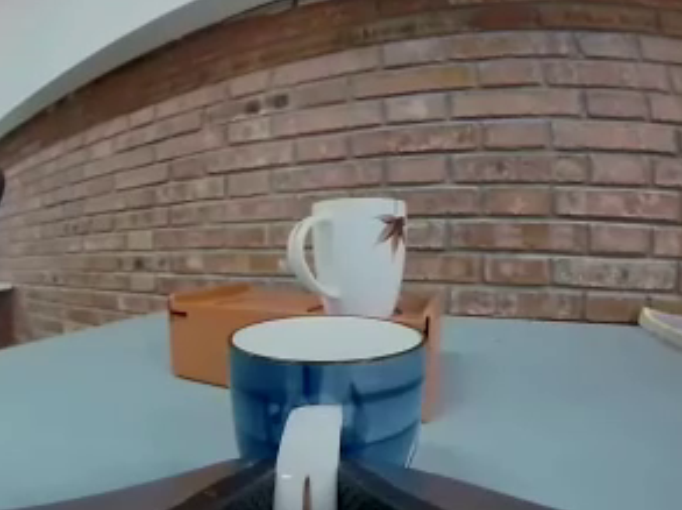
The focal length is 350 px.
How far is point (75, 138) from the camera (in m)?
1.023
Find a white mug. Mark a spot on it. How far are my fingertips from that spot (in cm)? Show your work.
Where the fingertips would meet: at (280, 454), depth ≈ 10.7 cm
White mug: at (359, 257), depth ≈ 25.2 cm
Ahead = object depth - fingertip depth = 25.2 - 10.7 = 14.5 cm
Right of the fingertips ≈ 4.9 cm
Down from the fingertips ≈ -7.6 cm
Distance = √(ahead² + right² + down²) = √(14.5² + 4.9² + (-7.6)²) = 17.1 cm
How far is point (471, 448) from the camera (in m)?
0.204
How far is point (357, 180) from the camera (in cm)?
64.8
